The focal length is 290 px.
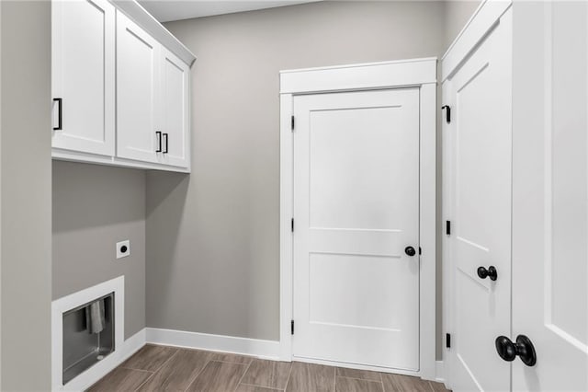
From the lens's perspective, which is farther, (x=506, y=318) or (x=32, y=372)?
(x=506, y=318)

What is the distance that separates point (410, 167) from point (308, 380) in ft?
5.34

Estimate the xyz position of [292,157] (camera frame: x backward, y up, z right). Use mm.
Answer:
(-2236, 290, -10)

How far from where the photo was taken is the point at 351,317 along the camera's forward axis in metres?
2.16

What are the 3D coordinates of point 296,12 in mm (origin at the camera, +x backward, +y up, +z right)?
(-2232, 1392, 17)

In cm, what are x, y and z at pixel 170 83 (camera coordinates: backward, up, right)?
(-217, 83, -91)

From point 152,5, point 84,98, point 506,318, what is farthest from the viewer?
point 152,5

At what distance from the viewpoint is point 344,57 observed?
7.06 ft

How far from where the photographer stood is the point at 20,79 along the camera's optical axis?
0.44 meters

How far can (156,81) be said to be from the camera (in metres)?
2.02

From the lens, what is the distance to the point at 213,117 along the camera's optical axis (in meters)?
2.38

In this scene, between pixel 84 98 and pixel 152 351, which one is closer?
pixel 84 98

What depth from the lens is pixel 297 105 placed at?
2.24 meters

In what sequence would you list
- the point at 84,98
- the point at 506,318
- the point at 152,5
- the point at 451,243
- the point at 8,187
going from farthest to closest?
the point at 152,5
the point at 451,243
the point at 84,98
the point at 506,318
the point at 8,187

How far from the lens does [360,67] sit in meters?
2.10

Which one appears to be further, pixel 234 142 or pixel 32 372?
pixel 234 142

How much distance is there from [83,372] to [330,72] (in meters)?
2.62

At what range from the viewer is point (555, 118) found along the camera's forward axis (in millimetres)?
664

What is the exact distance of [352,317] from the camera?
216cm

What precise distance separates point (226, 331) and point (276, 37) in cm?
235

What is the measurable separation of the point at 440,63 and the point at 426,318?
1742mm

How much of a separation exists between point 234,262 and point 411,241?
135 cm

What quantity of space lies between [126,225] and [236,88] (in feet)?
4.53
